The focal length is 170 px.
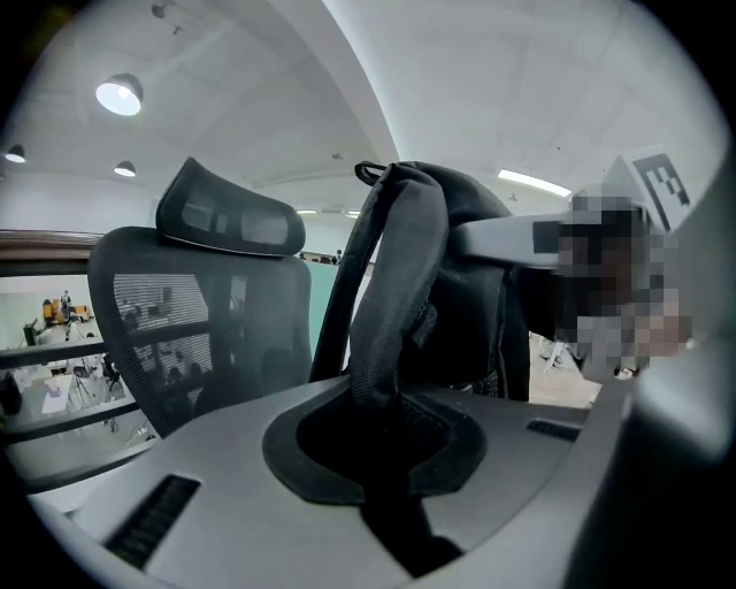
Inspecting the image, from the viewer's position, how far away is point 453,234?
0.117 m

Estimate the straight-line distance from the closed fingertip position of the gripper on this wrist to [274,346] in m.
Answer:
0.366

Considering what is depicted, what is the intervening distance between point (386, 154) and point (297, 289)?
5.375 ft

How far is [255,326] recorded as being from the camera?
340mm

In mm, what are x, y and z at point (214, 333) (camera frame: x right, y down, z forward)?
(-268, 74, 244)

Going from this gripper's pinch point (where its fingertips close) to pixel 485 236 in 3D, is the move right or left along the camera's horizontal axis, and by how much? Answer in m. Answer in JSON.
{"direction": "right", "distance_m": 0.068}

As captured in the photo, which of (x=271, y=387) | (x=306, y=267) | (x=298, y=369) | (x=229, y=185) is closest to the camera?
(x=229, y=185)

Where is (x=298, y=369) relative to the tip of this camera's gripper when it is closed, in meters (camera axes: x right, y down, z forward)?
(-0.200, 0.169, 0.336)

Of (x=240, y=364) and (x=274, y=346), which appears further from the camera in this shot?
(x=274, y=346)

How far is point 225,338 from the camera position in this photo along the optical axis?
0.868ft

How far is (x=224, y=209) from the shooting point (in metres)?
0.262

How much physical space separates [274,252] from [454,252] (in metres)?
0.419

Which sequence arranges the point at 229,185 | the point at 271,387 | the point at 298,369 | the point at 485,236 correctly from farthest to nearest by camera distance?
the point at 298,369 → the point at 271,387 → the point at 229,185 → the point at 485,236

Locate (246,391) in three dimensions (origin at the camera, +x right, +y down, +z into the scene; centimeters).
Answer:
(-24.0, 20.2, 27.9)

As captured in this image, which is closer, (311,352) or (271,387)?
(271,387)

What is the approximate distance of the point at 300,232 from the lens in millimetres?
444

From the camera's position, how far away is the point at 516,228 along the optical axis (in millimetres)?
82

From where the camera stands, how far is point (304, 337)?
49.7 centimetres

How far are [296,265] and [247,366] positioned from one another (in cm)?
30.7

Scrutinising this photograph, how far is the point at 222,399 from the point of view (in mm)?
228

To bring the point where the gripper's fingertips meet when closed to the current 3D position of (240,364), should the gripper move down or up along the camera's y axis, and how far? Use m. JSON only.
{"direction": "down", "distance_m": 0.092}

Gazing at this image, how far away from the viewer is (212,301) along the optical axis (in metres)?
0.248

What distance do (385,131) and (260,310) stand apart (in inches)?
61.48

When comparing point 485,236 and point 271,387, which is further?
point 271,387

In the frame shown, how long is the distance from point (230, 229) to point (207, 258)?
7.6 centimetres

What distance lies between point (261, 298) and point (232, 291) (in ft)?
0.255

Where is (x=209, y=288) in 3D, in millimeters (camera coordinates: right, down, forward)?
(-277, -5, 246)
